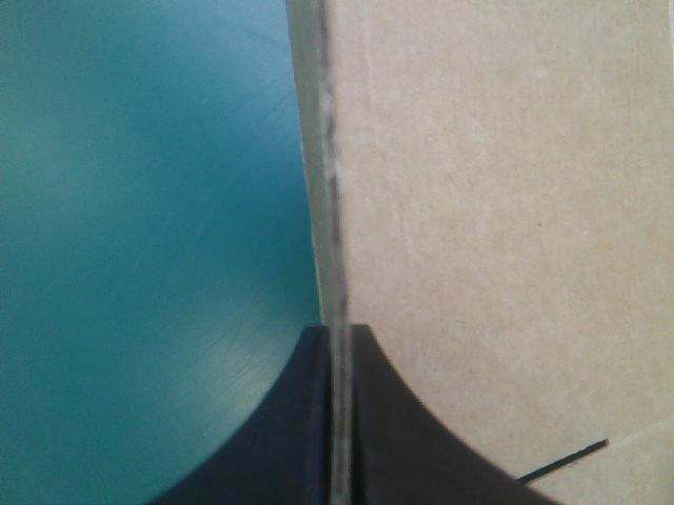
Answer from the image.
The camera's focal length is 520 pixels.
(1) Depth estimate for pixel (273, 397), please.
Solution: Maybe 8.6 cm.
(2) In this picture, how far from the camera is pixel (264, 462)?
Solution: 6.8 cm or so.
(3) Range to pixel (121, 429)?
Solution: I'd say 26.0 cm.
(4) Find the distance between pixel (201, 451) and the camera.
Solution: It's roughly 25.7 cm from the lens.
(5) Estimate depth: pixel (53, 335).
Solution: Close to 25.8 cm.
